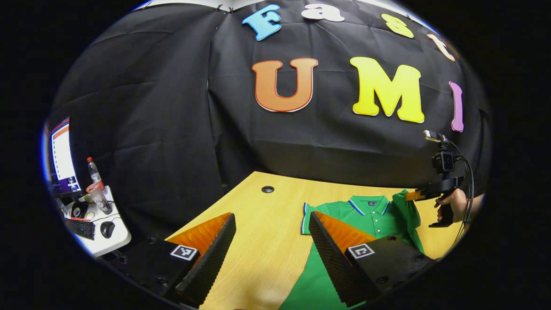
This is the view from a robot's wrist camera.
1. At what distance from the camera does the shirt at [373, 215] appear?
37.8 centimeters
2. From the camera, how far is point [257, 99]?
65.1 centimeters
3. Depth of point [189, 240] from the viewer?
8.2 centimeters
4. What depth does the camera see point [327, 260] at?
8.1 centimeters
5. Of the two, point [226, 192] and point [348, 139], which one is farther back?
Point [226, 192]
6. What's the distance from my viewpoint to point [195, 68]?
56.0 centimeters
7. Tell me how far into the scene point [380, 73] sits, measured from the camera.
40.7 centimeters
